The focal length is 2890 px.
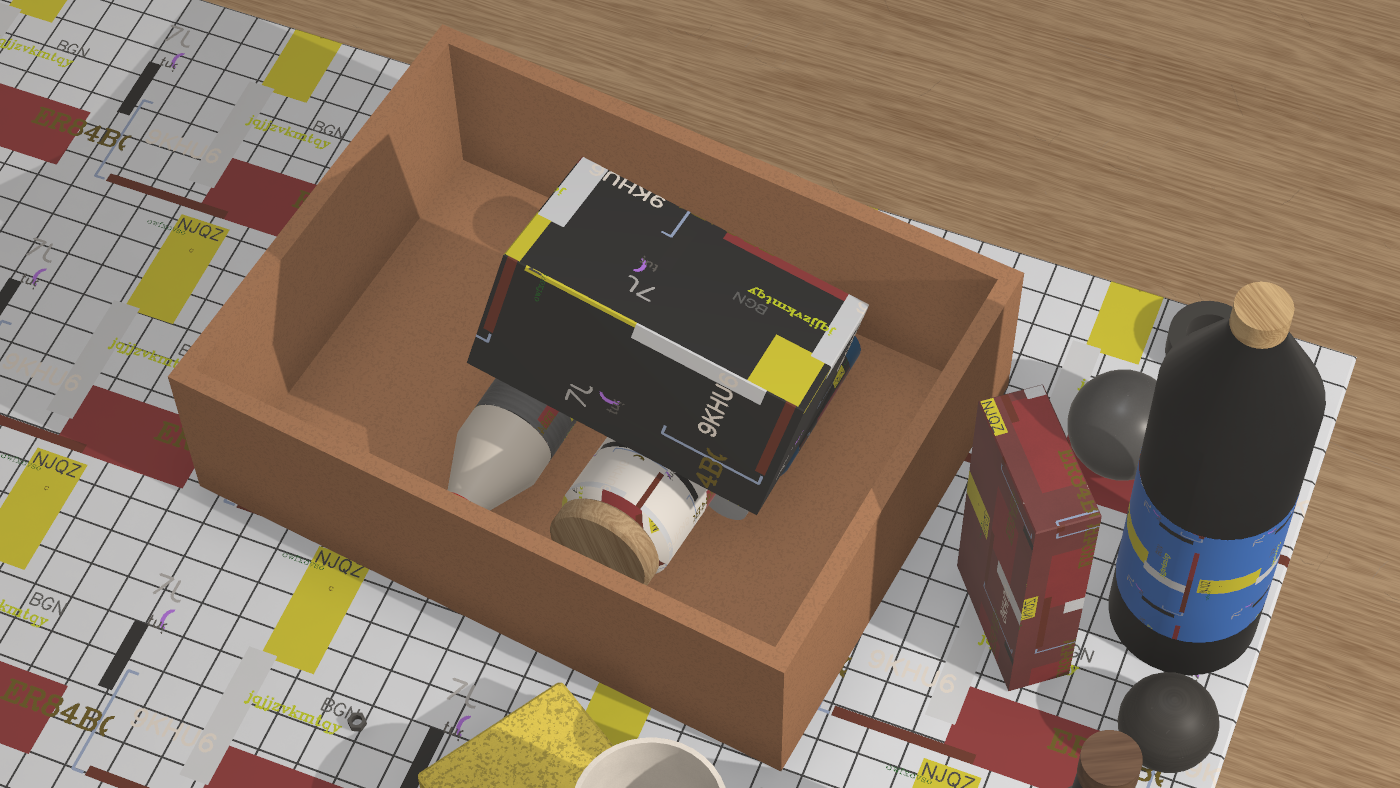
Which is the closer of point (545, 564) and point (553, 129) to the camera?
point (545, 564)

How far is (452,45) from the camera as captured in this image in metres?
1.793

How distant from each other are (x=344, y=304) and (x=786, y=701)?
16.51 inches

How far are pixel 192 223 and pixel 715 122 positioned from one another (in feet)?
3.812

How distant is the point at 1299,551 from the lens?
2681 millimetres

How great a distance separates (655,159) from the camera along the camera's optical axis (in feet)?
5.827

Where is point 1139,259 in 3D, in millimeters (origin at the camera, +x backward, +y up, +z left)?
(-2866, 133, -435)

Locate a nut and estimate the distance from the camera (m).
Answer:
[355, 717], 1.669 m

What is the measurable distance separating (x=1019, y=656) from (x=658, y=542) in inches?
8.47

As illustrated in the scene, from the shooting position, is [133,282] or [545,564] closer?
[545,564]

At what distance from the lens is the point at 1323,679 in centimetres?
260.8

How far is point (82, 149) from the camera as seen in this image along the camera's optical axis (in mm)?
1903

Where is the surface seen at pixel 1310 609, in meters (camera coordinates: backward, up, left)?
(-2.647, -0.197, -0.559)

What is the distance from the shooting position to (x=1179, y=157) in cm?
293.5

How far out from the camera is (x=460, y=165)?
1.889 meters

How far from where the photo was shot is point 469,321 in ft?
5.973

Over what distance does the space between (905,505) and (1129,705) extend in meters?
0.169

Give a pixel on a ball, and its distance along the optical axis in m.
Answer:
(1170, 721), 1.606 m

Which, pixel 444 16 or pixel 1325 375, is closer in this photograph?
pixel 1325 375
